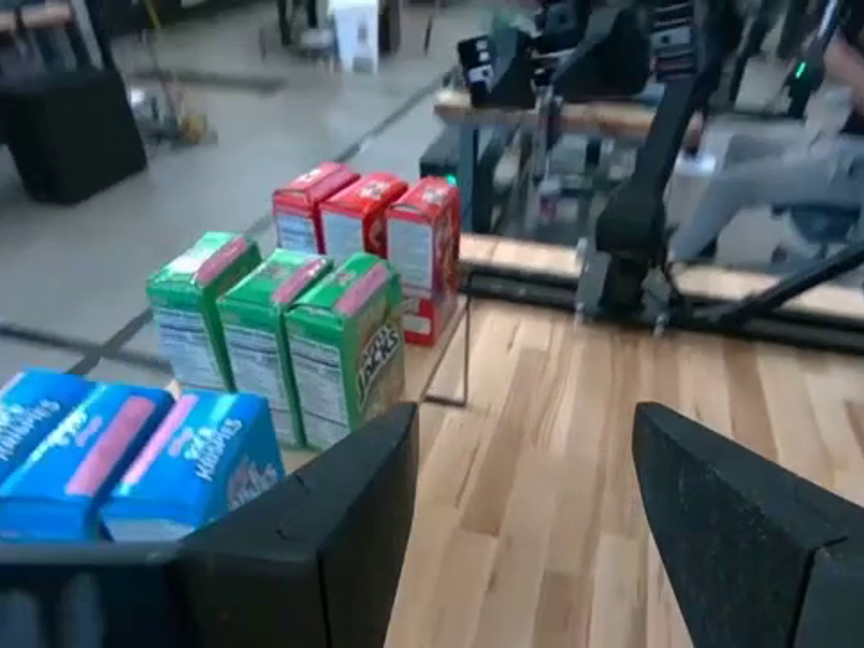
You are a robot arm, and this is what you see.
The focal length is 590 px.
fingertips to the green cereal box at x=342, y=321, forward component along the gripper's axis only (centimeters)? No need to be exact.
Around 22 cm to go.
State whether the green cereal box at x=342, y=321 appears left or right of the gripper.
Left!
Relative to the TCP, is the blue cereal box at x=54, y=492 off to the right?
No.
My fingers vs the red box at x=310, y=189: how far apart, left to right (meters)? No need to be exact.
Just about 0.15 m left.
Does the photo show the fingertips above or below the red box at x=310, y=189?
In the photo, the fingertips are below the red box at x=310, y=189.
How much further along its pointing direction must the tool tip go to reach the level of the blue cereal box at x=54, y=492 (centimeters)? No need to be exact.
Roughly 9 cm.
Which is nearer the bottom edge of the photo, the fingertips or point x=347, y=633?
Point x=347, y=633 is closer to the bottom edge than the fingertips.
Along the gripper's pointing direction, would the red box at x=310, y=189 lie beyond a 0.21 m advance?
Yes.
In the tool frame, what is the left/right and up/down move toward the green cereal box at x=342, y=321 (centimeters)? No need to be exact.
Move the gripper 9 cm left and 5 cm down.
